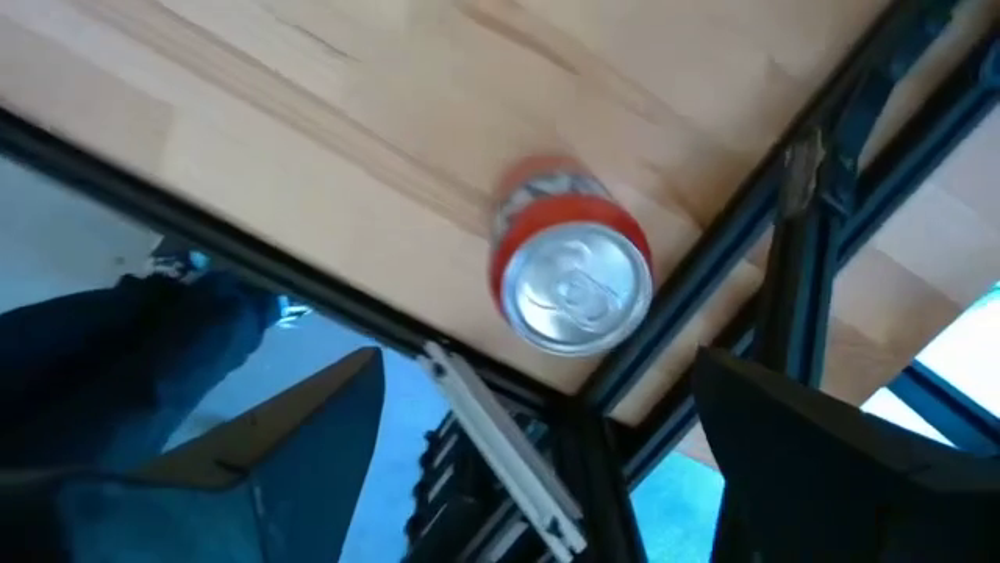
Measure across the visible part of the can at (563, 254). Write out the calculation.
Physical span ≈ 5.9 cm
Edges: (492, 254), (649, 254)
Span in pixels = 649 − 492 = 157 px
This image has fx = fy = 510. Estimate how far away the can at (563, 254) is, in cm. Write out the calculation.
Distance = focal length × physical span / span in pixels = 510 × 5.9 / 157 = 19.2 cm
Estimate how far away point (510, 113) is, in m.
0.281
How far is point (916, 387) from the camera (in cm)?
35.5
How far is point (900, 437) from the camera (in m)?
0.066
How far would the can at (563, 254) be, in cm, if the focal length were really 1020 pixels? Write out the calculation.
Distance = focal length × physical span / span in pixels = 1020 × 5.9 / 157 = 38.3 cm
